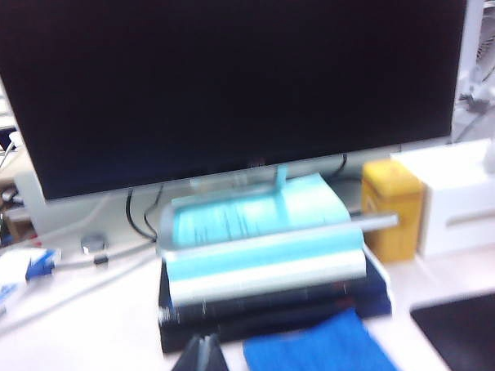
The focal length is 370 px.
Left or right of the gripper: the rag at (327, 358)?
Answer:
Right.
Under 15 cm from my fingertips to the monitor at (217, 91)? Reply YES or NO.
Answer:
NO.
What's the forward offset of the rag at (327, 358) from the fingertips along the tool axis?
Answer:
~20.4 cm.
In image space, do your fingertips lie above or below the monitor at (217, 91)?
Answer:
Below.
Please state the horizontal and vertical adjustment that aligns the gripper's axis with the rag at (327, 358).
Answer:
Right: 10.5 cm / down: 29.7 cm.
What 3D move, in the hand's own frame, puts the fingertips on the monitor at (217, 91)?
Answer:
Left: 2.3 cm / down: 4.3 cm / forward: 37.5 cm.
